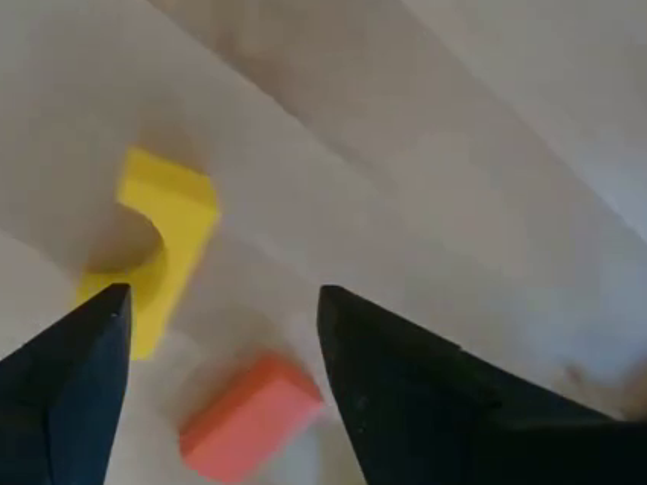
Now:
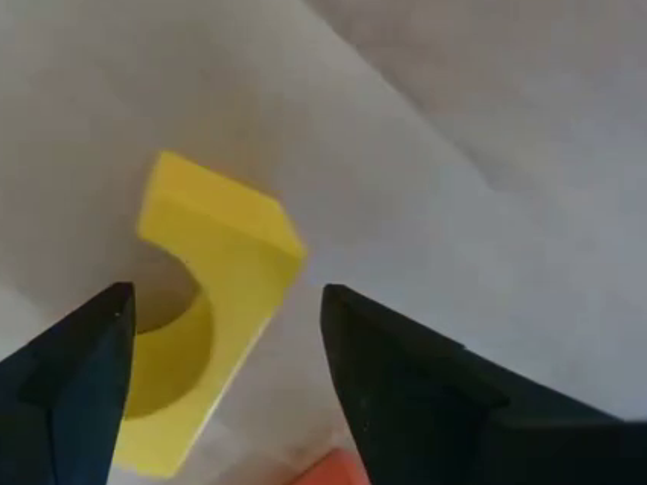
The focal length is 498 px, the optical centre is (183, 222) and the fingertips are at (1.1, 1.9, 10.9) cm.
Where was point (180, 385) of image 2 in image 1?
[149, 298]
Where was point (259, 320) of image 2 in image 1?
[197, 258]
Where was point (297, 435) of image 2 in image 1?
[236, 341]
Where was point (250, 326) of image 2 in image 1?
[191, 262]
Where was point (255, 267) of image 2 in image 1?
[197, 222]
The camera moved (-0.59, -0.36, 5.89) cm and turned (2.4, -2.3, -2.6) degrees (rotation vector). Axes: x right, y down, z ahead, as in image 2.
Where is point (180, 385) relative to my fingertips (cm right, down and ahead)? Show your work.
Match in image 1: (149, 298)
Lens distortion: small
Without the rotation = (149, 298) rotated by (-2.4, 2.3, 2.6) degrees = (165, 318)
Shift in y = 318 - 385 = -67 px
Pixels from centre = 318 - 222 = 96 px
Depth = (focal length · move down - pixels from centre · move ahead) / shift = (498 · (-0.36) - 96 · 5.89) / (-67) = (-179.28 - 565.44) / (-67) = -744.72 / (-67) = 11.1 cm
Right of the camera = (x - centre x) · depth / focal length = (180 - 183) · 11.1 / 498 = -0.1 cm
Down from the camera = (y - centre y) · depth / focal length = (385 - 222) · 11.1 / 498 = 3.6 cm
From the fingertips = (right, down, depth) - fingertips = (-0.1, 3.6, 11.1) - (1.1, 1.9, 10.9) = (-1.2, 1.7, 0.2) cm
Between the fingers? maybe
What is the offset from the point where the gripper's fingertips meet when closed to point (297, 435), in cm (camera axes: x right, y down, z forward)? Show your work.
Match in image 1: (236, 341)
Lens distortion: small
Without the rotation = (236, 341) rotated by (-2.4, 2.3, 2.6) degrees = (251, 367)
Shift in y = 367 - 435 = -68 px
Pixels from centre = 367 - 222 = 145 px
Depth = (focal length · move down - pixels from centre · move ahead) / shift = (498 · (-0.36) - 145 · 5.89) / (-68) = (-179.28 - 854.05) / (-68) = -1033.33 / (-68) = 15.2 cm
Right of the camera = (x - centre x) · depth / focal length = (297 - 183) · 15.2 / 498 = 3.5 cm
Down from the camera = (y - centre y) · depth / focal length = (435 - 222) · 15.2 / 498 = 6.5 cm
From the fingertips = (right, down, depth) - fingertips = (3.5, 6.5, 15.2) - (1.1, 1.9, 10.9) = (2.4, 4.6, 4.3) cm
Between the fingers? no
